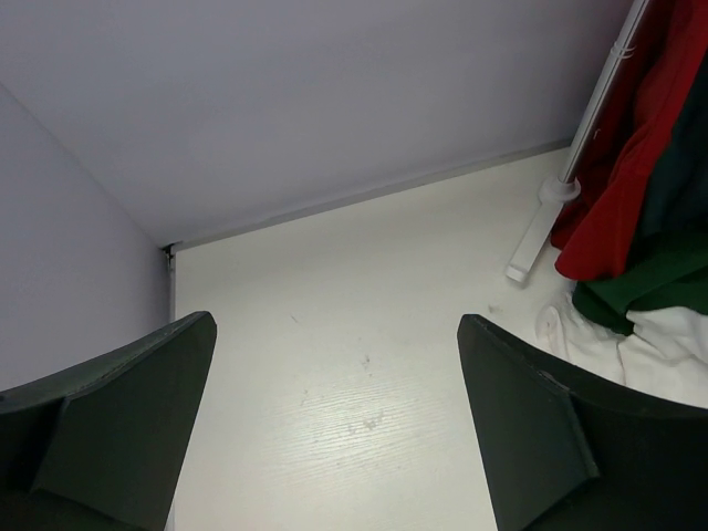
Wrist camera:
[request] What's the distance to the spot at (199, 417) from the camera position in meters? A rough figure will do.
[reply] Around 0.61 m.
[request] Depth to the spot at (51, 324), please. Give it in meters. A rough figure will do.
[reply] It's about 0.48 m away.
[request] Pick the farther one: the spot at (237, 61) or the spot at (43, 322).
[reply] The more distant is the spot at (237, 61).
